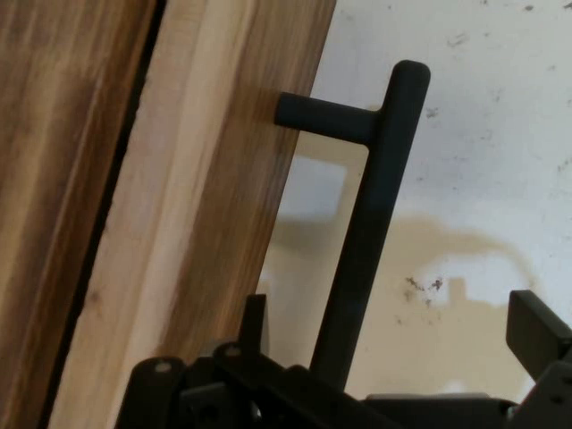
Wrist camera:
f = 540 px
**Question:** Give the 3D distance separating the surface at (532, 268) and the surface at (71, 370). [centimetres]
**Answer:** 20.3 cm

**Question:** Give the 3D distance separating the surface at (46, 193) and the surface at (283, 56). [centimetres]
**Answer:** 10.3 cm

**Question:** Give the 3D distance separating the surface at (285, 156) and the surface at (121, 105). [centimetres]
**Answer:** 10.1 cm

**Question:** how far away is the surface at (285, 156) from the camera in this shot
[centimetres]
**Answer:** 25.6 cm

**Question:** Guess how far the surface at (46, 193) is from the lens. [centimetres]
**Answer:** 16.1 cm

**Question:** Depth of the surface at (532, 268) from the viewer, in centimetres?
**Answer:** 25.6 cm

